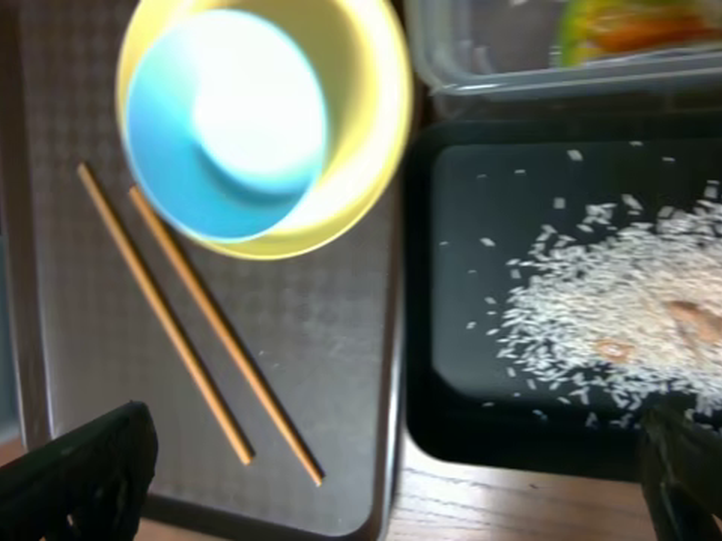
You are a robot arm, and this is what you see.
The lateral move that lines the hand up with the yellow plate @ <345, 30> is 3 centimeters to the left.
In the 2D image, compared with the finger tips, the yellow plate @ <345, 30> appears higher.
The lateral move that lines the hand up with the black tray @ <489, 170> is 6 centimeters to the right.
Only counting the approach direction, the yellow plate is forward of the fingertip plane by 24 centimeters.
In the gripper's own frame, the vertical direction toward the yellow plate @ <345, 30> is up.
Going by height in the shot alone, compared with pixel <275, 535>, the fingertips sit higher.
